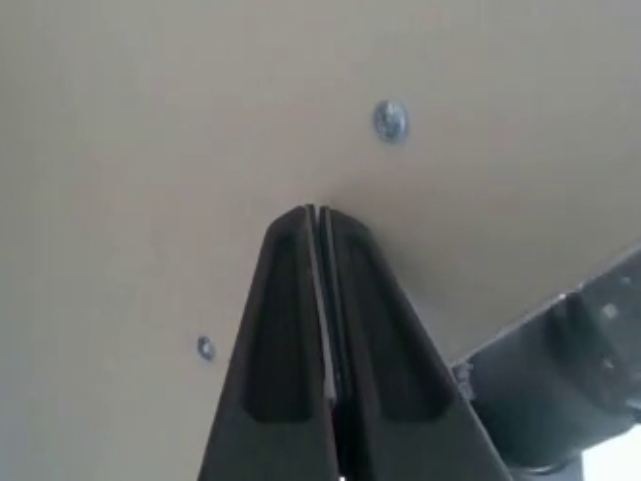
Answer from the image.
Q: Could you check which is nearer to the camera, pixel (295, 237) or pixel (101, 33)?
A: pixel (295, 237)
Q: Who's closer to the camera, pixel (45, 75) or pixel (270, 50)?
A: pixel (270, 50)
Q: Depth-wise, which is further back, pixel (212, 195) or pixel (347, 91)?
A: pixel (212, 195)
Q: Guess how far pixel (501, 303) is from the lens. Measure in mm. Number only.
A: 114
